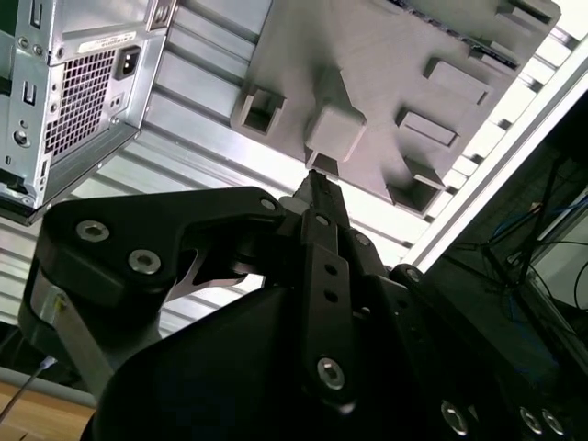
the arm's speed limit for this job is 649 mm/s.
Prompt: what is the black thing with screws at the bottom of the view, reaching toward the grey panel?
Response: gripper

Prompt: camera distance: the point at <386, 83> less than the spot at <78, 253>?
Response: no

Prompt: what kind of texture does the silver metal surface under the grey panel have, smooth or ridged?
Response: ridged

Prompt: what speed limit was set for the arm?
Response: the arm's speed limit is 649 mm/s.

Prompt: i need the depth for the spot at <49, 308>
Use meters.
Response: 0.08 metres

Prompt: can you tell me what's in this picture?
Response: a black robot gripper is reaching over a ridged metal surface with a grey plastic panel on it and an open metal computer case to the left.

